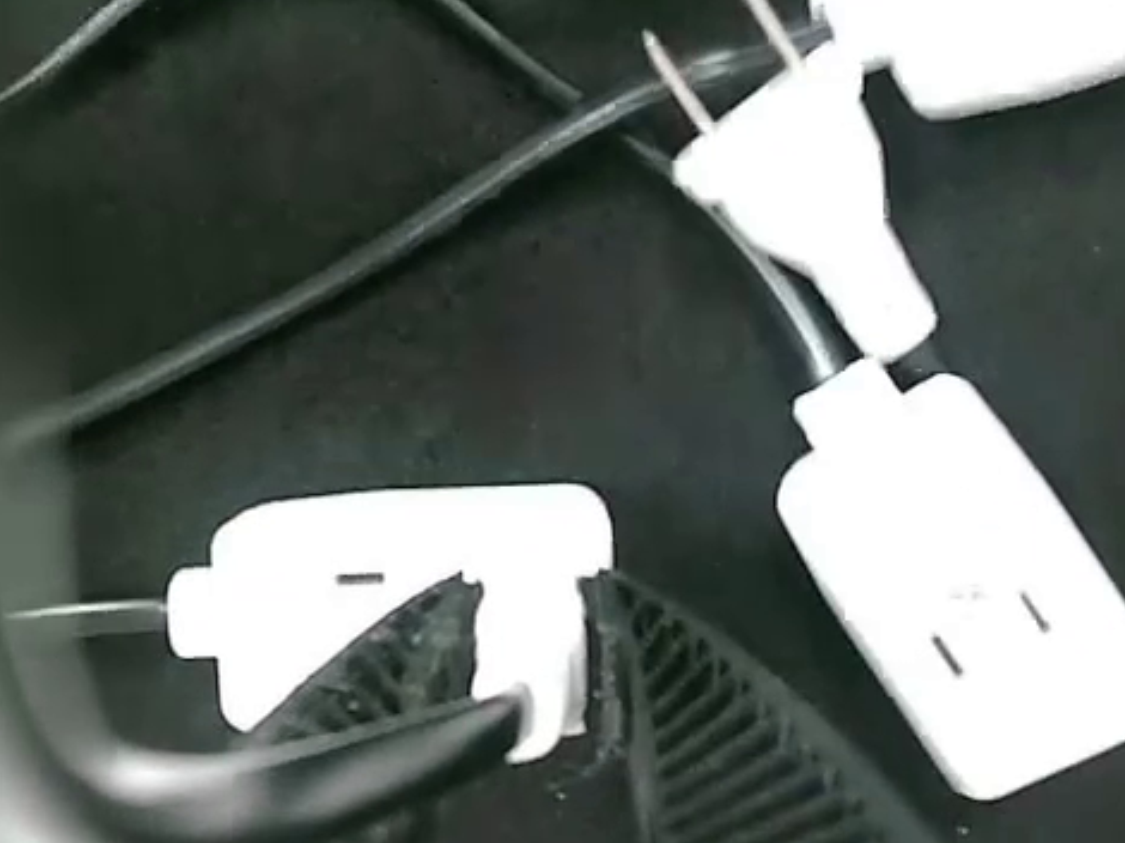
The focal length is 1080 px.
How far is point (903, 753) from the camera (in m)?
0.158
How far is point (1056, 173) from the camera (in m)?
0.150
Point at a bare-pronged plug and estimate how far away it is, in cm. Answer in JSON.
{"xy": [795, 168], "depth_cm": 13.5}
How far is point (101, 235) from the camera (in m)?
0.145
